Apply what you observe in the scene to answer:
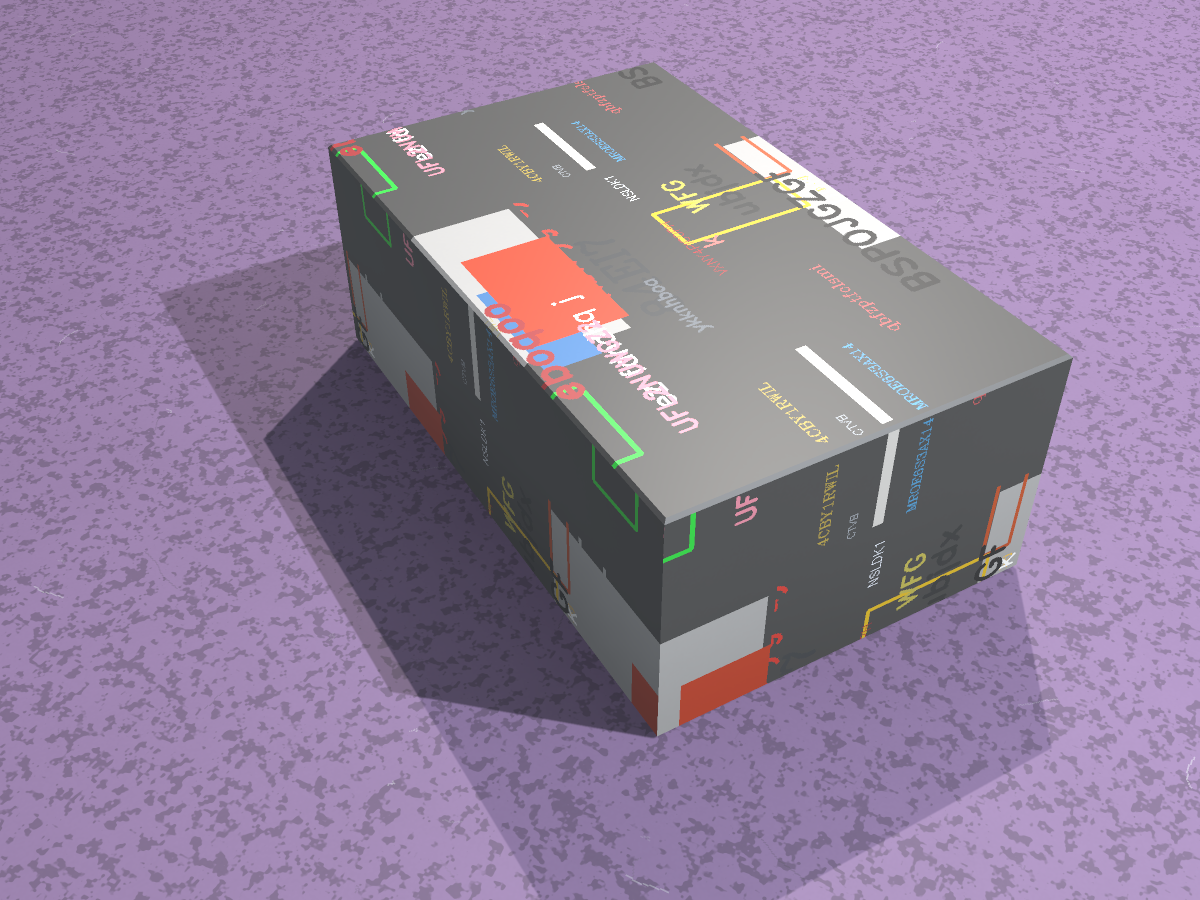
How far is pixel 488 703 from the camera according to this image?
293 millimetres

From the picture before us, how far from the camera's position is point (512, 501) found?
318mm

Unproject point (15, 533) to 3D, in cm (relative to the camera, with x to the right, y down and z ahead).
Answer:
(-14.4, 2.1, 33.4)

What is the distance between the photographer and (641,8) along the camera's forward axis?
0.579 metres

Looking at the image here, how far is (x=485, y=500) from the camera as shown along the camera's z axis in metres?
0.336

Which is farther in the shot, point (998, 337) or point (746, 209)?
point (746, 209)

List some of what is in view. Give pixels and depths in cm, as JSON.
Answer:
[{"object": "box", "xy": [692, 379], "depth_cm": 27.7}]

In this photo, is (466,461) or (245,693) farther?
(466,461)

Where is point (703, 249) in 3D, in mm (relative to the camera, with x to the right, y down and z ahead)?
(24, -47, 315)

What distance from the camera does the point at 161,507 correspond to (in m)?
0.341

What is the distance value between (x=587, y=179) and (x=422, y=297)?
0.171 ft

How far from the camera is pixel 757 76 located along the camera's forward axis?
0.528 meters

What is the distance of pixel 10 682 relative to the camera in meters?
0.298

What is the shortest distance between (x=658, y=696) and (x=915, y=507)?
0.067 m

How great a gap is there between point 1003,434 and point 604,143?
0.133m

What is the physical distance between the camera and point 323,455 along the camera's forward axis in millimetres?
356

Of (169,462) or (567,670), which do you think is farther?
(169,462)

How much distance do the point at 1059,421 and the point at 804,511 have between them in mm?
132
